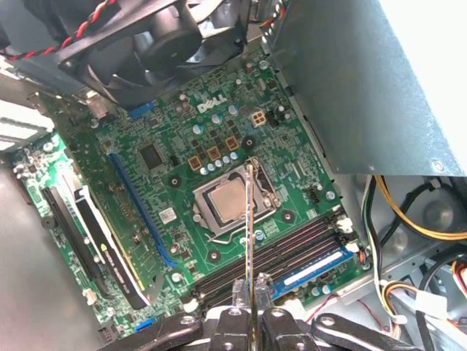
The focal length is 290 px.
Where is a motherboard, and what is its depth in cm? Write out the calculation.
Position in the image: (136, 190)
Edges: (45, 228), (321, 163)
Size in pixels = √((321 - 45)² + (228 - 163)²) = 284 px
True size ≈ 24.9 cm
Distance from the camera = focal length · true size / size in pixels = 290 · 24.9 / 284 = 25.4 cm
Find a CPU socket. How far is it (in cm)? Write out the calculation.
Position in the image: (220, 199)
Edges: (198, 217), (269, 182)
Size in pixels = √((269 - 198)² + (217 - 182)²) = 79 px
True size ≈ 7.1 cm
Distance from the camera = focal length · true size / size in pixels = 290 · 7.1 / 79 = 26.1 cm
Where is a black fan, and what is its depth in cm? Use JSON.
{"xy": [155, 44], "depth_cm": 14.4}
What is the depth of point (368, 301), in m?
0.278
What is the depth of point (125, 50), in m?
0.150
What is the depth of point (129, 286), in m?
0.188
